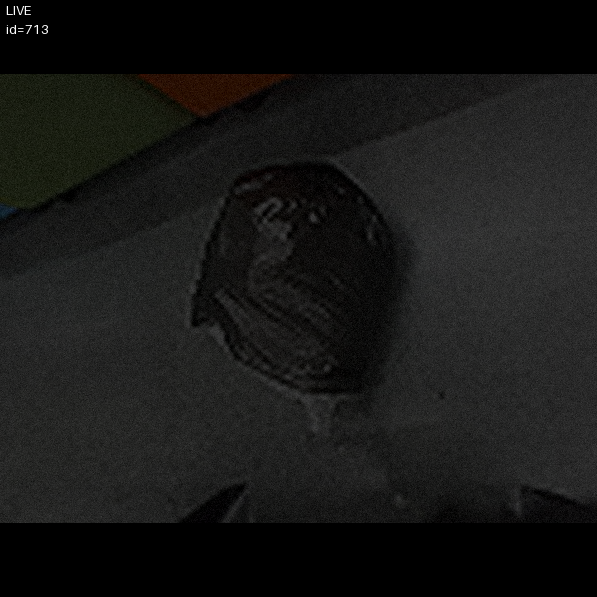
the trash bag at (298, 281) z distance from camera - 58.5cm
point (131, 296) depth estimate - 105.8cm
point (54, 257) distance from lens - 126.6cm
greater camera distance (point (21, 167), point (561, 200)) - point (21, 167)
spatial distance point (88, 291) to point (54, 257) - 20.4cm
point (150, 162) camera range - 109.0cm
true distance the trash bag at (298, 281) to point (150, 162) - 69.6cm
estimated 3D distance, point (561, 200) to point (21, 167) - 104.0cm
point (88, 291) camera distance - 115.6cm
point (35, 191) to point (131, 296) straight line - 33.5cm
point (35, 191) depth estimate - 106.6cm
